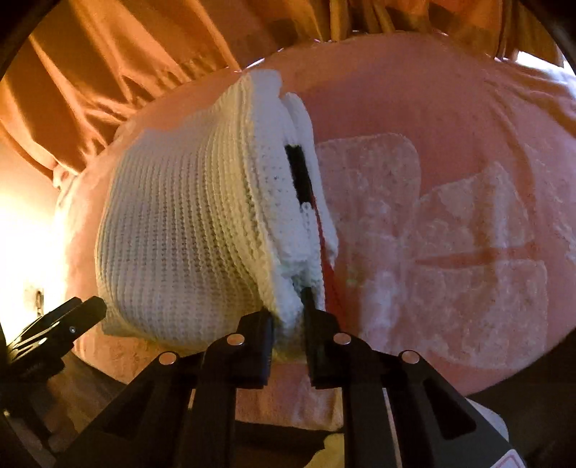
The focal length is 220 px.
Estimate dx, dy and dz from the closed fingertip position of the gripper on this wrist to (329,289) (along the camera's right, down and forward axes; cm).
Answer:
(2.3, -0.8, 0.3)

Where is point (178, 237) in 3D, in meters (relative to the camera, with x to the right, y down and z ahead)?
(-0.074, -0.004, 0.134)

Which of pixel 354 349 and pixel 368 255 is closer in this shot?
pixel 354 349

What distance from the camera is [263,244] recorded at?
0.105m

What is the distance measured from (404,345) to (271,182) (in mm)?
121

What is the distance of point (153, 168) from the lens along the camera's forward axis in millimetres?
160

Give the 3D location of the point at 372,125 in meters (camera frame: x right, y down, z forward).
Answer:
(0.082, -0.114, 0.185)

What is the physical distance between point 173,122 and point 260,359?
418mm

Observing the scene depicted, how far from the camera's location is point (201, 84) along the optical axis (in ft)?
1.251

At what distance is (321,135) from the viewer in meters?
0.195

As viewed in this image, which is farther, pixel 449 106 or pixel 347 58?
pixel 347 58

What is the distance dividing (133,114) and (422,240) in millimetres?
727

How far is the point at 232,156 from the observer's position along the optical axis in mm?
129

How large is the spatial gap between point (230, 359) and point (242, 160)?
104 mm

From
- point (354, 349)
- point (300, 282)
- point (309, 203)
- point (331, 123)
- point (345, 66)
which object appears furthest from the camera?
point (345, 66)

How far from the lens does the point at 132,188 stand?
15.2cm

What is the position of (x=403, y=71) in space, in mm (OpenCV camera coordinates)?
(162, -242, 212)

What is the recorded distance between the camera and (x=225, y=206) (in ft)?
0.408

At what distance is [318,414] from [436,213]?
0.157 m

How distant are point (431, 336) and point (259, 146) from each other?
0.154 m

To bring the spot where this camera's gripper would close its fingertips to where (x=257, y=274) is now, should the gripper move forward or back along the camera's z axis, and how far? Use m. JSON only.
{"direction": "back", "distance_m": 0.021}

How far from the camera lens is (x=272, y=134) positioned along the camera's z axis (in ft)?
0.424

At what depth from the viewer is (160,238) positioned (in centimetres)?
13.5

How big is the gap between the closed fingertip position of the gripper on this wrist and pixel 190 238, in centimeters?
7.5

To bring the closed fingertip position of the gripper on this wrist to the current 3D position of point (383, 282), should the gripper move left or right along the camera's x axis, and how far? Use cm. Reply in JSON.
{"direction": "right", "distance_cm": 5.8}

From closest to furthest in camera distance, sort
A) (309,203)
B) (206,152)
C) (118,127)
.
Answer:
(309,203), (206,152), (118,127)

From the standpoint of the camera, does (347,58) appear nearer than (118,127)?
Yes
